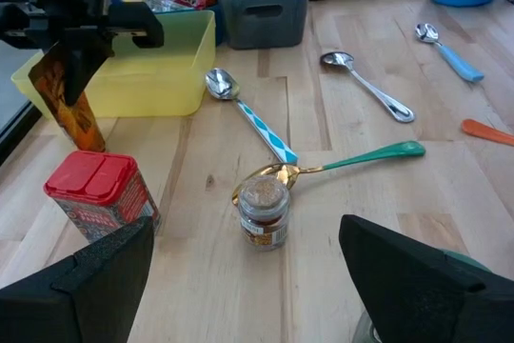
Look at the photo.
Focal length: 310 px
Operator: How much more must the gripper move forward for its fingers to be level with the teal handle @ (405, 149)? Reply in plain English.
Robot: 0.197 m or so.
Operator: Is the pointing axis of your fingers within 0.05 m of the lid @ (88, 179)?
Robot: no
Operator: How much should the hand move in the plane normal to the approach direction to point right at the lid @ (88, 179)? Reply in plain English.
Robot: Aligning the claw with the lid @ (88, 179) in the gripper's own frame takes 0.108 m to the left and 0.027 m down.
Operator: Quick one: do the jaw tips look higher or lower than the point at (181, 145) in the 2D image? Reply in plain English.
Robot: The jaw tips are lower in the 2D image.
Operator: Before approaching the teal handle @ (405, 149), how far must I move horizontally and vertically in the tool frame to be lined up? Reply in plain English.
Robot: Move 0.173 m to the right and 0.024 m down.
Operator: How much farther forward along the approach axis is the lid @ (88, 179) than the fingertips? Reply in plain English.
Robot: About 0.118 m.
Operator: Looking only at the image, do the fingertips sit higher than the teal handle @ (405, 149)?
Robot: No.
